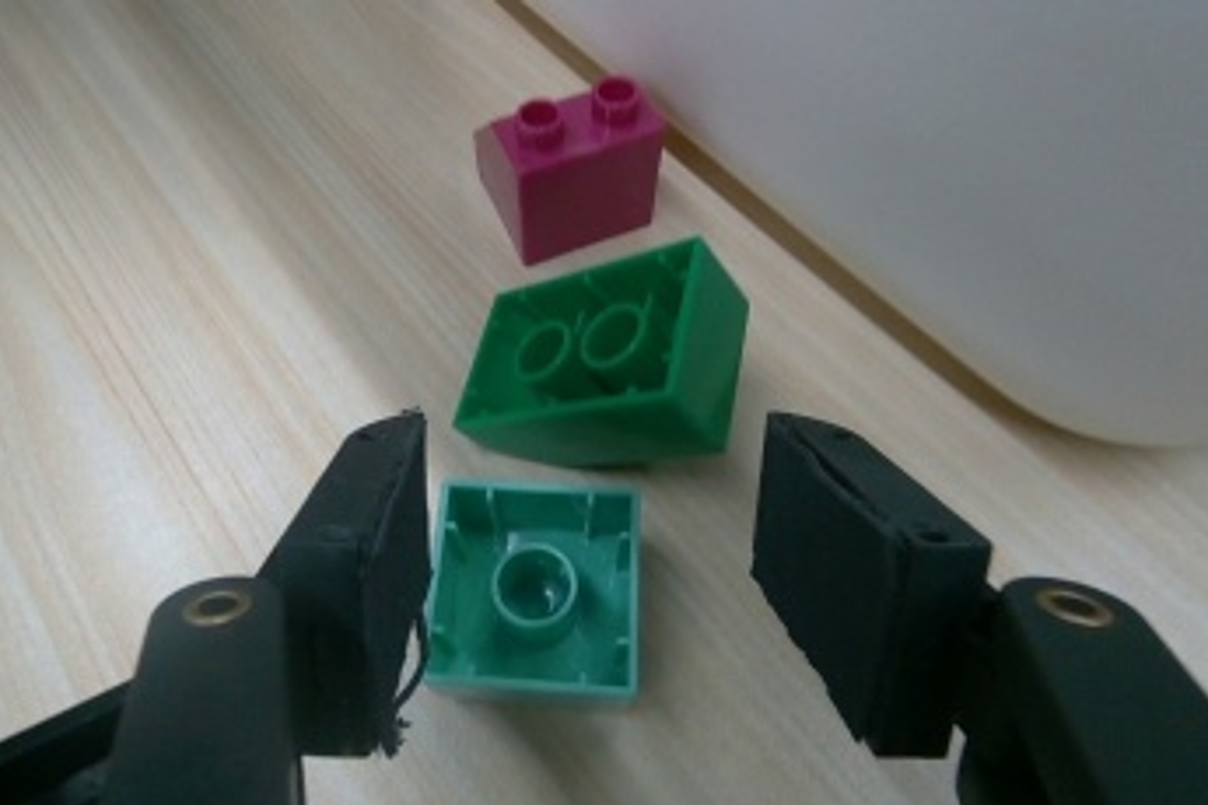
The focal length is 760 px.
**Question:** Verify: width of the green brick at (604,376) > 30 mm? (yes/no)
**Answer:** yes

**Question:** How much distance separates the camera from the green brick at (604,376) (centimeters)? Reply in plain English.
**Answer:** The camera is separated from the green brick at (604,376) by 13.0 cm.

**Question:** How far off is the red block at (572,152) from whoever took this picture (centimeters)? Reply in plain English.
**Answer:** From the lens, the red block at (572,152) is about 14.7 cm away.

